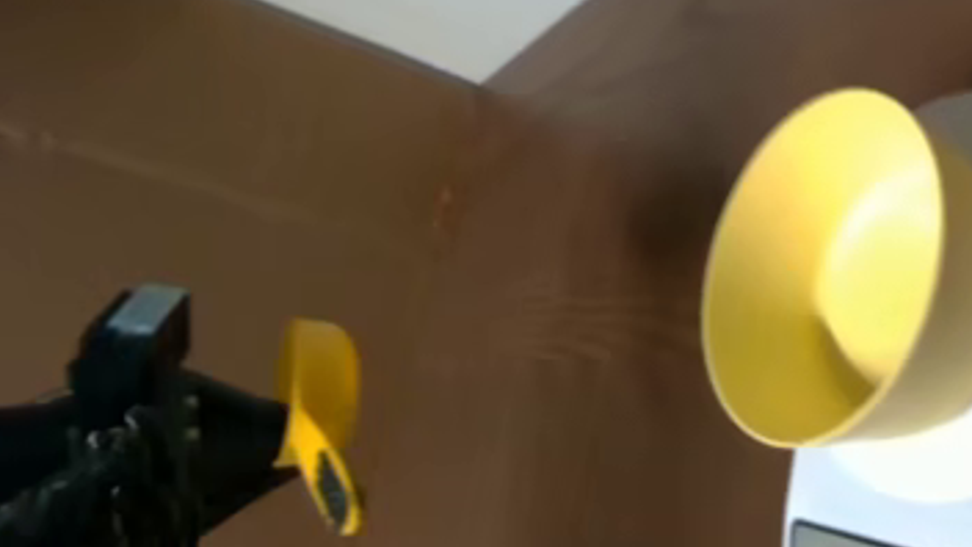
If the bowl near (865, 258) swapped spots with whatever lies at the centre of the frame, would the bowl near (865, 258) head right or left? left
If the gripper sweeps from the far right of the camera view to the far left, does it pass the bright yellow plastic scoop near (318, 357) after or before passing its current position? after
